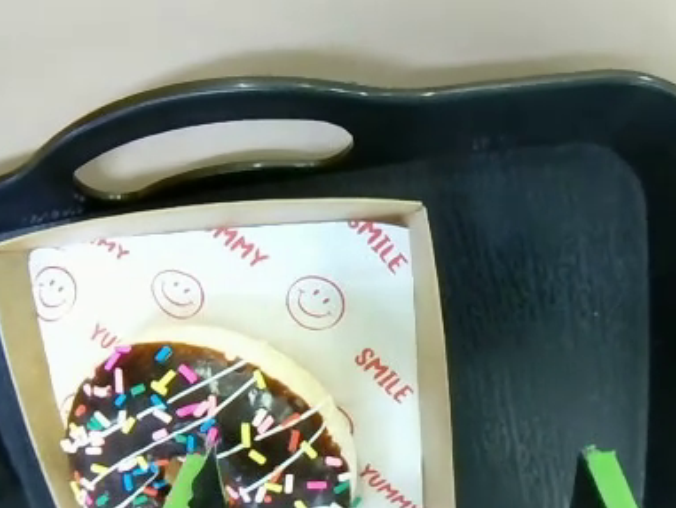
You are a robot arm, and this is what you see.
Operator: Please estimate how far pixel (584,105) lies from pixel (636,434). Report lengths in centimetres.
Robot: 11 centimetres
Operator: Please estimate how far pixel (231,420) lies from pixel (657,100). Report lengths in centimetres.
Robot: 14 centimetres
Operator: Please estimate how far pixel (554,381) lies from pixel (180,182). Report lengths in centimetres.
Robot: 13 centimetres
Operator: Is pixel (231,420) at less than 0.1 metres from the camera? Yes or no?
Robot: No
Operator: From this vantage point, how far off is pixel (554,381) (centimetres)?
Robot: 19 centimetres
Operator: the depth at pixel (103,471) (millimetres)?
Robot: 180 millimetres
